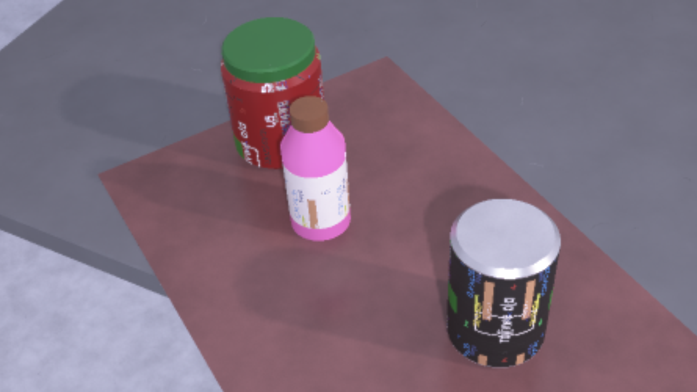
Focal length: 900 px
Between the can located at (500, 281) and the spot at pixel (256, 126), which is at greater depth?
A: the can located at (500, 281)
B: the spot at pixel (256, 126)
B
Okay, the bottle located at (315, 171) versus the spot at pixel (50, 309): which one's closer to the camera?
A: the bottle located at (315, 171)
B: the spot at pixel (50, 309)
A
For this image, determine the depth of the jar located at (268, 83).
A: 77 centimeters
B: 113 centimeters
A
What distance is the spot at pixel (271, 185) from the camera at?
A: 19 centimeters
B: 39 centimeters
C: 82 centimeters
C
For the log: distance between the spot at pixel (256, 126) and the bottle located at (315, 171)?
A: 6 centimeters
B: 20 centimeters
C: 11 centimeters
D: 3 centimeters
C
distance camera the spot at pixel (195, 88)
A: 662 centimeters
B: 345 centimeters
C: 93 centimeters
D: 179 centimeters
C
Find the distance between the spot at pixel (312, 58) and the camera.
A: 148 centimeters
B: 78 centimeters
B
